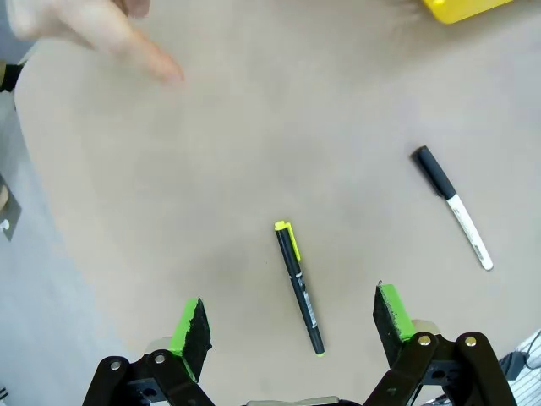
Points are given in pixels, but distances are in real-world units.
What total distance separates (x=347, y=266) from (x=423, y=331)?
164 mm

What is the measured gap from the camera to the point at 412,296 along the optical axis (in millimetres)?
259

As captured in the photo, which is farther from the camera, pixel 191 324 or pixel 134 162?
pixel 134 162

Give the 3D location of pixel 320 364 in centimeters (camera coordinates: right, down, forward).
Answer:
(4.7, 14.9, 27.9)

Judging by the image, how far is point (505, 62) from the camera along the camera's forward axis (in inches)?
8.37

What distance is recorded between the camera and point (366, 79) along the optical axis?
234 millimetres

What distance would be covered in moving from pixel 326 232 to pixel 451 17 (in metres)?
0.23

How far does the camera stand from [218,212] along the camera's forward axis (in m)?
0.27

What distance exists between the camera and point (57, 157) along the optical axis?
0.897 feet

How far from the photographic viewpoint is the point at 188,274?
27.7cm

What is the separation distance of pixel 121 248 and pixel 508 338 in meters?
0.44

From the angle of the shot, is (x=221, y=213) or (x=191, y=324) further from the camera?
(x=221, y=213)

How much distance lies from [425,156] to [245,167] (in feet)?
0.50

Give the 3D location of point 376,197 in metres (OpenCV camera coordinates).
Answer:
(0.087, -0.016, 0.249)

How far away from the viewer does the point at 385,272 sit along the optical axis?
258mm

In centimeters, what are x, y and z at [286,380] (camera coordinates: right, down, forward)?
(1.3, 17.1, 28.6)

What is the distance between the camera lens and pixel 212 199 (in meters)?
0.26

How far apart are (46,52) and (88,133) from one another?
0.14 m

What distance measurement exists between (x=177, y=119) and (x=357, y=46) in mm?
172

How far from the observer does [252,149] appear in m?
0.25
